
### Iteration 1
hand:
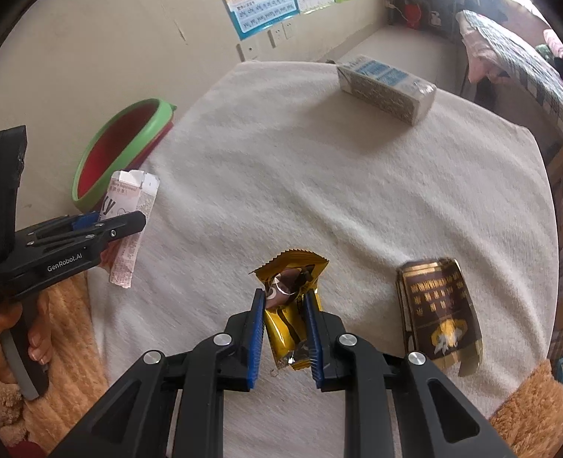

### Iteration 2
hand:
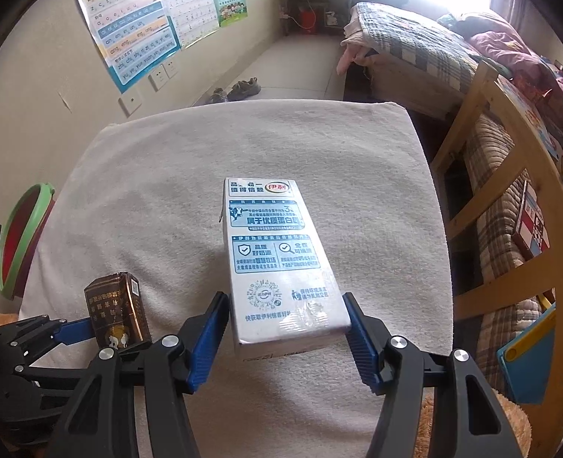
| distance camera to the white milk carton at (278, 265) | 0.105 m |
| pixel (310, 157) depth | 0.217 m |
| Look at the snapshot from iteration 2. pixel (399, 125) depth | 0.235 m |
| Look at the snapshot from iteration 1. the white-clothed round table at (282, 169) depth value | 0.214 m |
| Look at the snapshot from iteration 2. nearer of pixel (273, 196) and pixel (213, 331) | Pixel (213, 331) |
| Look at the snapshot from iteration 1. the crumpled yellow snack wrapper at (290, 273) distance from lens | 0.114 m |
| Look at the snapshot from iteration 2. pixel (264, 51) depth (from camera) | 1.447 m |
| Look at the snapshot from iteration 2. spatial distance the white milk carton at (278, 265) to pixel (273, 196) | 0.042 m |
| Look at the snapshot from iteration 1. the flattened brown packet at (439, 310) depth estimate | 0.114 m |
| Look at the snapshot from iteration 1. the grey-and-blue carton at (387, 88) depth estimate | 0.191 m |
